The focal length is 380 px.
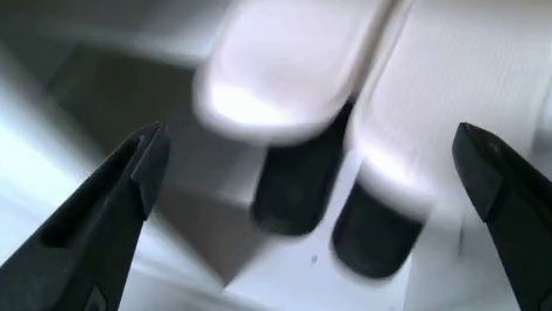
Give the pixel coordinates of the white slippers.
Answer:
(418, 62)

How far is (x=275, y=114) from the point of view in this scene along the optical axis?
20.7 centimetres

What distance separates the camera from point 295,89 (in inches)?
8.34

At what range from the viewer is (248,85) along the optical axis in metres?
0.215

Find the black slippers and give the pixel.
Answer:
(296, 184)

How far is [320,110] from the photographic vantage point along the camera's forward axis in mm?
208

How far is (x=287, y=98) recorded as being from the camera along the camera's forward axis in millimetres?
210

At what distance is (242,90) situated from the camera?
0.214m
